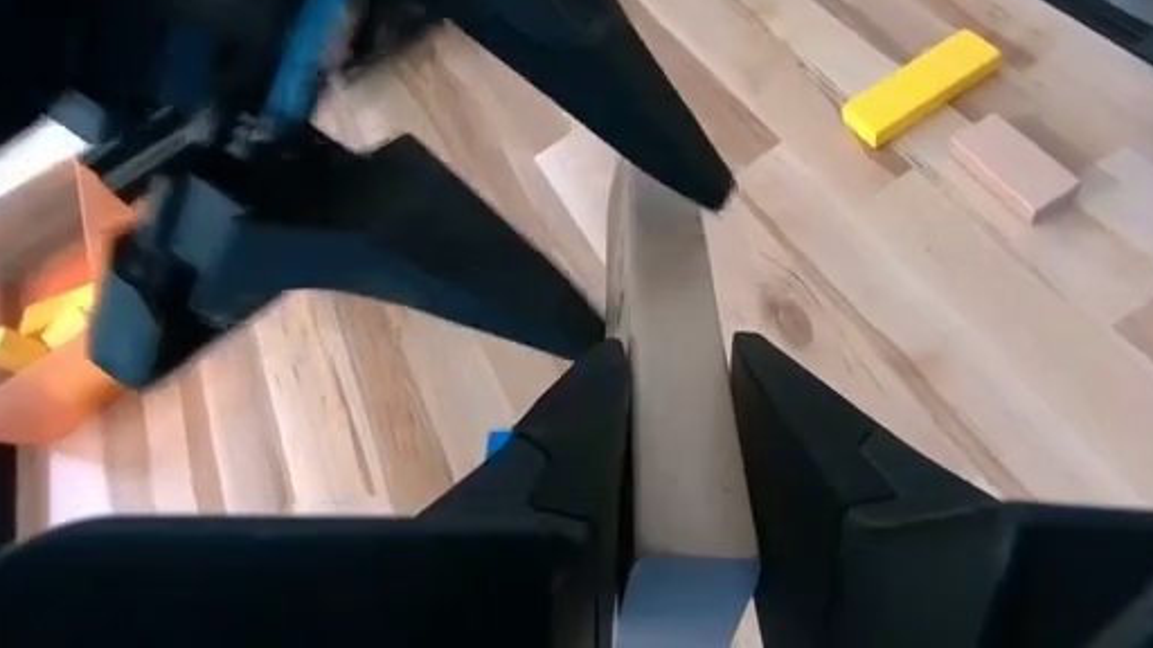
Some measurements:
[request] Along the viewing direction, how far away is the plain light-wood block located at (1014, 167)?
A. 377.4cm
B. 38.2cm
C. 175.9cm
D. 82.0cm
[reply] B. 38.2cm
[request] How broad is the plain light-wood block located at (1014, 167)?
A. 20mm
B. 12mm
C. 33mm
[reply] C. 33mm
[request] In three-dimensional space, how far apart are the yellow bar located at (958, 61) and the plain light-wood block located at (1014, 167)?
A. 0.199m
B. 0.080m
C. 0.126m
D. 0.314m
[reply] B. 0.080m
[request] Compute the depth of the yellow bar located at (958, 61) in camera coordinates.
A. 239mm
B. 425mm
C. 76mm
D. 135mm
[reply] B. 425mm
